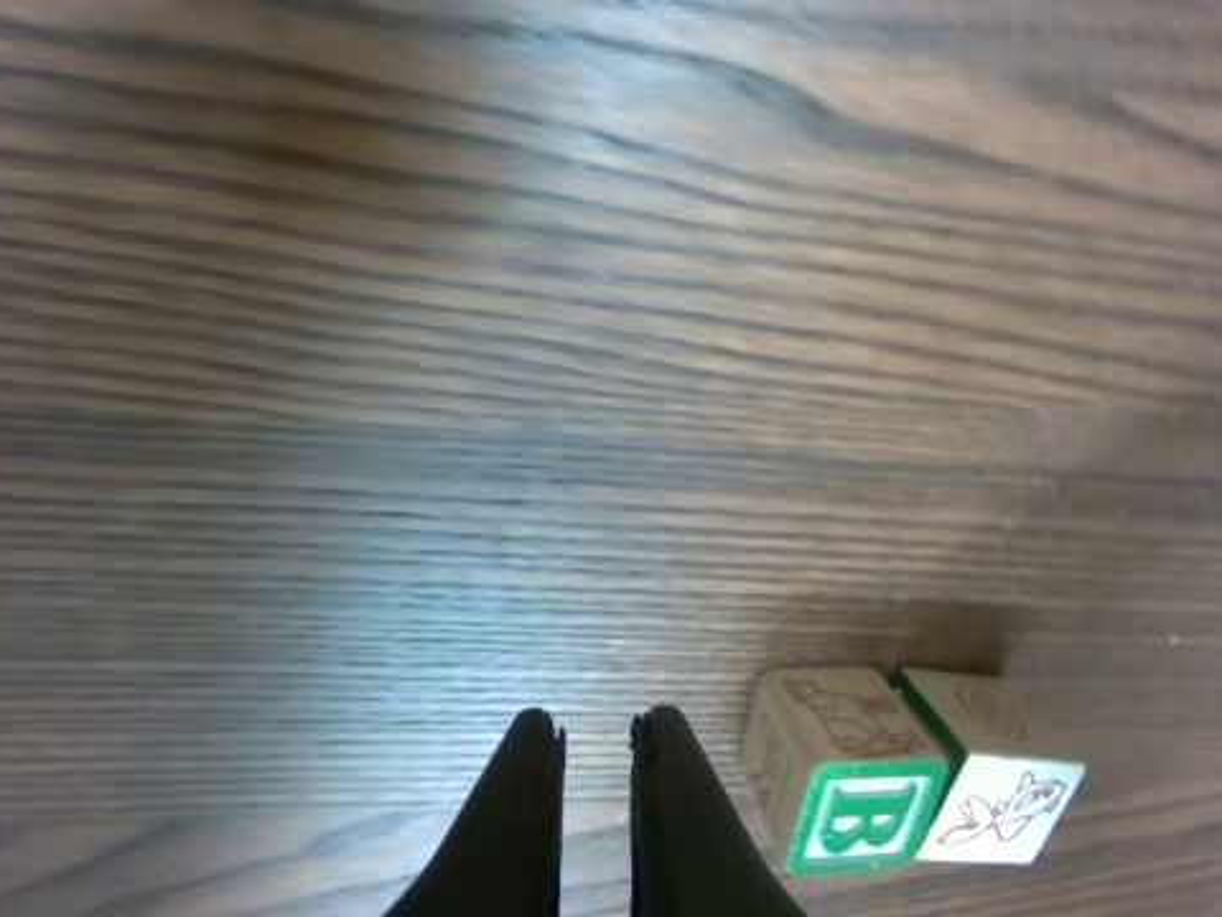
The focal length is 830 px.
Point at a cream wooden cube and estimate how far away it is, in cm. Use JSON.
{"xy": [1017, 780], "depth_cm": 16.9}
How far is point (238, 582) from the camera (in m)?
0.155
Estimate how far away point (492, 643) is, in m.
0.170
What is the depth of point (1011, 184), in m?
0.150
